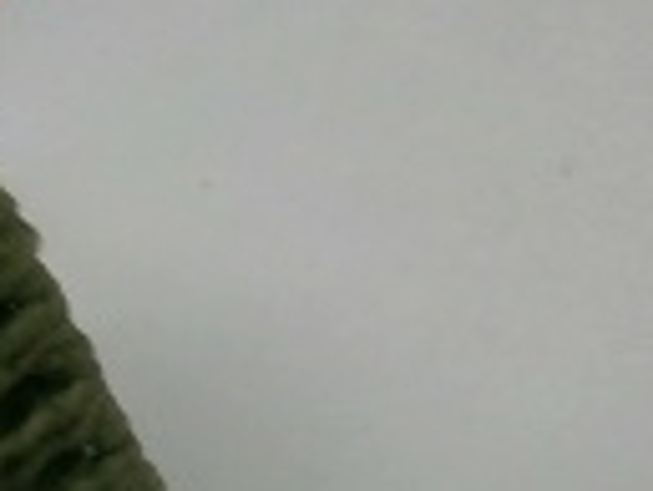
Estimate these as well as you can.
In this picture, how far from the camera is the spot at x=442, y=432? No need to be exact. The spot at x=442, y=432 has a depth from the camera of 22 cm.
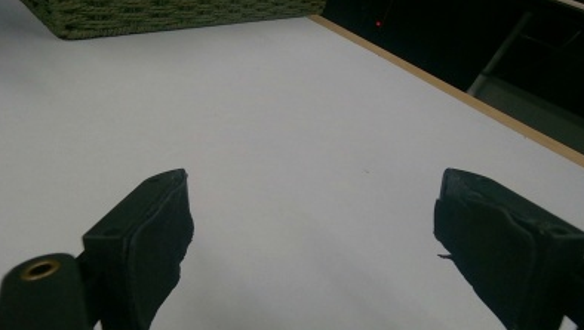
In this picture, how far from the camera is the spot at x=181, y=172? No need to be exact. The spot at x=181, y=172 has a depth from the camera of 9 cm.
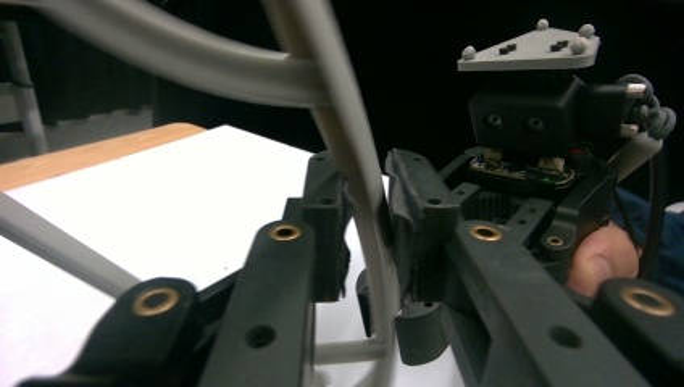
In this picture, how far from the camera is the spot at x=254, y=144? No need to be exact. The spot at x=254, y=144 has a depth from the camera of 54 cm.
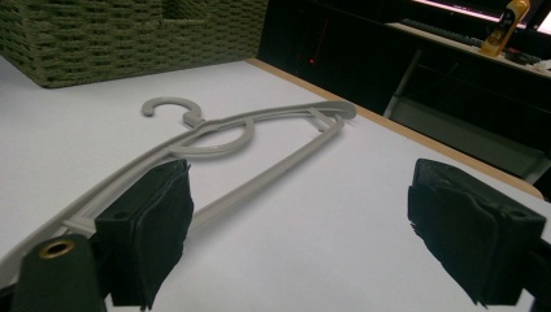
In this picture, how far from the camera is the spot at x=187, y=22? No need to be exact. The spot at x=187, y=22 has a depth from the camera of 41 cm.
